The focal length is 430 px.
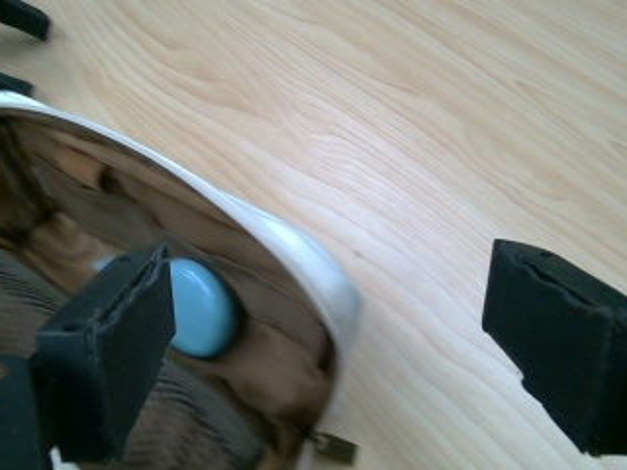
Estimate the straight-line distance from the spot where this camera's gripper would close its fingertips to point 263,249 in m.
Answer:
0.04

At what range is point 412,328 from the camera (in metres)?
0.23

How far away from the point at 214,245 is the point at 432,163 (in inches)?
6.61

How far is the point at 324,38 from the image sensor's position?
345 millimetres

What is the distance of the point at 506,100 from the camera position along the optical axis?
1.005ft

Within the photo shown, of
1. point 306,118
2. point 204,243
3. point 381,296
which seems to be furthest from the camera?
point 306,118

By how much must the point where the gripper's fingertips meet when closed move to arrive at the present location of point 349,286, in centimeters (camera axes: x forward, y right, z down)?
(3.1, 0.9, 1.1)

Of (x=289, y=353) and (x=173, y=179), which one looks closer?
(x=173, y=179)

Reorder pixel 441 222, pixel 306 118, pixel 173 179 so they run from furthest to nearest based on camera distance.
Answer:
pixel 306 118 → pixel 441 222 → pixel 173 179

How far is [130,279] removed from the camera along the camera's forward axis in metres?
0.08

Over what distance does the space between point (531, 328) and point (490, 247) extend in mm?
181

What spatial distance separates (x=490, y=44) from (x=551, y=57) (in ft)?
0.15

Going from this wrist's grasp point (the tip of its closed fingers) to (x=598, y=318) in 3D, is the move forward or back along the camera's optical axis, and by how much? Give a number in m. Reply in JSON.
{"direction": "back", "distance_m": 0.045}

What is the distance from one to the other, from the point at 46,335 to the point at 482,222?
0.25 meters

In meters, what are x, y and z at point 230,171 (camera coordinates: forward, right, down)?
(0.283, -0.056, -0.043)

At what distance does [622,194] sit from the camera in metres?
0.27

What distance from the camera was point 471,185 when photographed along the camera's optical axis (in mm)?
273

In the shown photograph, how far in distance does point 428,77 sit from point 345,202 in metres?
0.13

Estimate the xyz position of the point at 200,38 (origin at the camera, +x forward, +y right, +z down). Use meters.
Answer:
(0.350, -0.094, -0.165)

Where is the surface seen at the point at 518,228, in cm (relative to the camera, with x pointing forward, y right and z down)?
(25.8, 12.1, -0.4)

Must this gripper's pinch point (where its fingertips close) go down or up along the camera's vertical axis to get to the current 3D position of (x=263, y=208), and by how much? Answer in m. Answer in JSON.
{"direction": "up", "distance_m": 0.023}

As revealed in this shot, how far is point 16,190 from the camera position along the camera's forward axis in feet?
0.76

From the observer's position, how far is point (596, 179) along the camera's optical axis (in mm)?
273

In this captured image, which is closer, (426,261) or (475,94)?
(426,261)

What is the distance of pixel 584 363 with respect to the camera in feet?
0.23

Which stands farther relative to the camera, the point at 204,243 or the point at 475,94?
the point at 475,94

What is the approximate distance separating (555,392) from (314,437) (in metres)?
0.15
